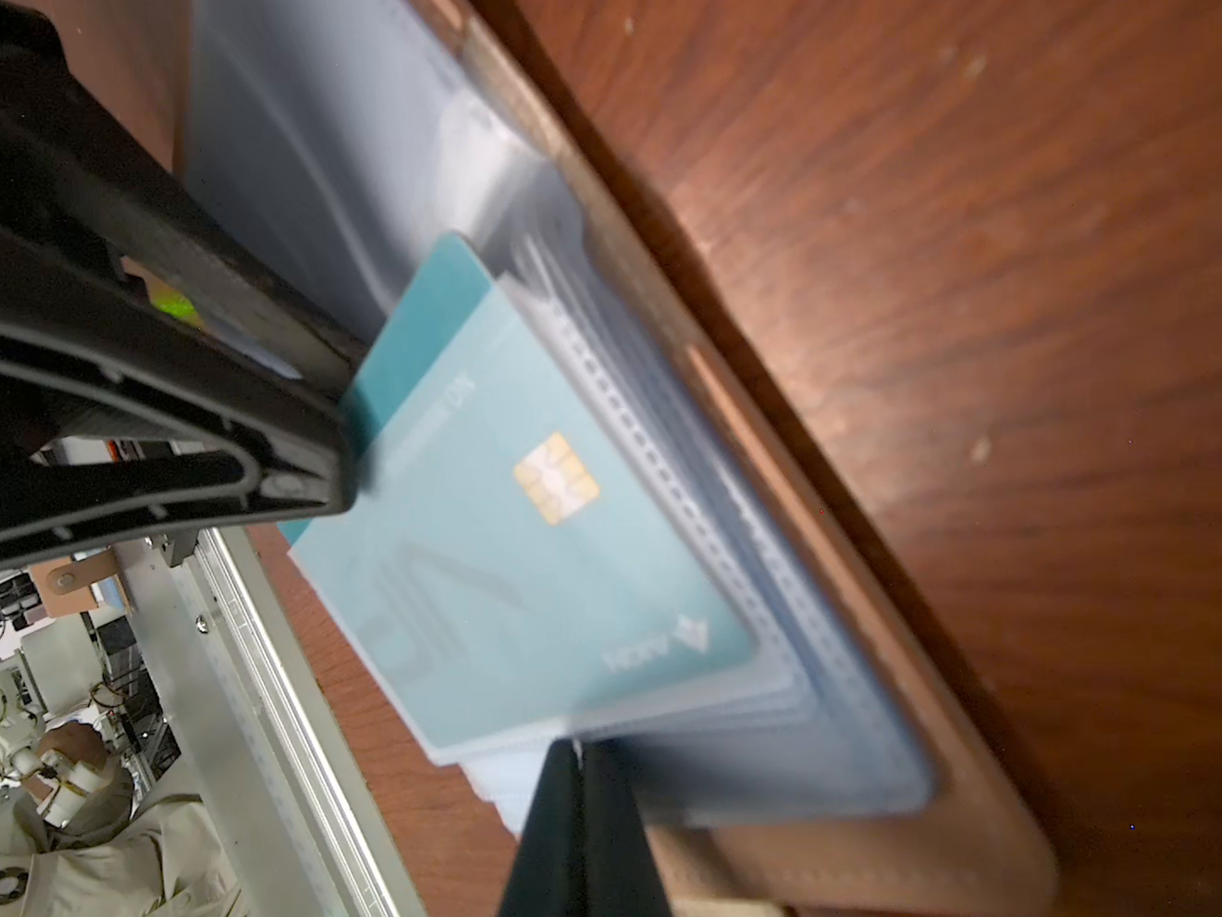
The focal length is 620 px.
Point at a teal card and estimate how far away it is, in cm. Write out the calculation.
Position in the image: (509, 578)
Endpoints: (359, 374), (607, 715)
Apparent size = sqrt((607 - 359)**2 + (715 - 374)**2) = 422 px
Real size ~ 6.2 cm
Distance = focal length * real size / apparent size = 620 * 6.2 / 422 = 9.1 cm
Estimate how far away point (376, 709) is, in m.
0.184
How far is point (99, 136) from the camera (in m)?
0.109
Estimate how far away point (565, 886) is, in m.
0.068
